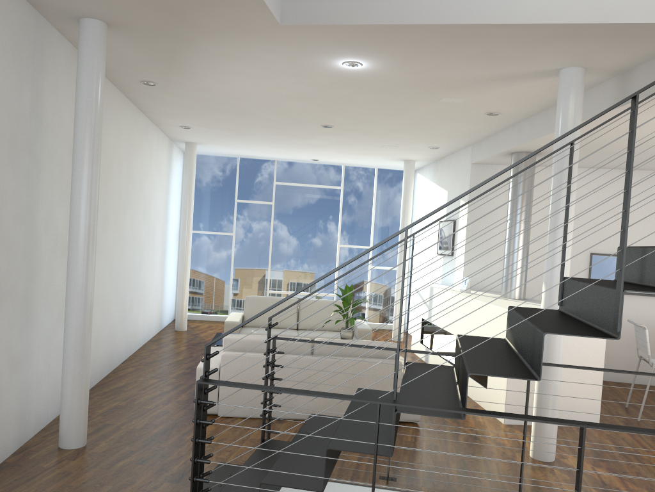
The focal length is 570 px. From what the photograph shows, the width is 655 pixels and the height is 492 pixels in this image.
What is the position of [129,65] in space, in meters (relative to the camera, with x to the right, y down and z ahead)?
(-1.38, -1.37, 3.97)

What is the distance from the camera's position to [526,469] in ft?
10.9

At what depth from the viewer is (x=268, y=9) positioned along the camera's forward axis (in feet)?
9.33

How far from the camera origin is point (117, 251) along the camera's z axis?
16.3 feet

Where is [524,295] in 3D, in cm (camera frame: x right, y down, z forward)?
(184, 32, 528)

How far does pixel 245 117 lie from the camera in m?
5.47

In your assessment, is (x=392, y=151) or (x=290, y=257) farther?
(x=290, y=257)

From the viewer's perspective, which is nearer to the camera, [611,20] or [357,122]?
[611,20]

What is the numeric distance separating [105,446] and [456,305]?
334 cm

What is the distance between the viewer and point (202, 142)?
7136mm

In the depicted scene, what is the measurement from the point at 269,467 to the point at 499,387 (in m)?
2.25

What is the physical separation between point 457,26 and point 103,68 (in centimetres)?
195

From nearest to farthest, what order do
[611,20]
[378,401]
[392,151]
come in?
[378,401], [611,20], [392,151]

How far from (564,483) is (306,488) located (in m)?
1.78

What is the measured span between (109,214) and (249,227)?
377 cm

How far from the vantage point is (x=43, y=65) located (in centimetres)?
319

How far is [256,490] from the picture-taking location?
8.09 ft

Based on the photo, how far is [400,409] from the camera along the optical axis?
6.86 feet

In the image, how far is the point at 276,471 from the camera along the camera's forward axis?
211 centimetres

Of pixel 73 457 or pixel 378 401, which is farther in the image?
pixel 73 457

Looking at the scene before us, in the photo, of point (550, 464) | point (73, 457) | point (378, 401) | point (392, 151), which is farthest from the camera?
point (392, 151)

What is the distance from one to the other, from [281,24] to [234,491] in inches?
92.1

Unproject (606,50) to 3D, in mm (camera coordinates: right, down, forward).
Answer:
(1530, -1151, 3114)
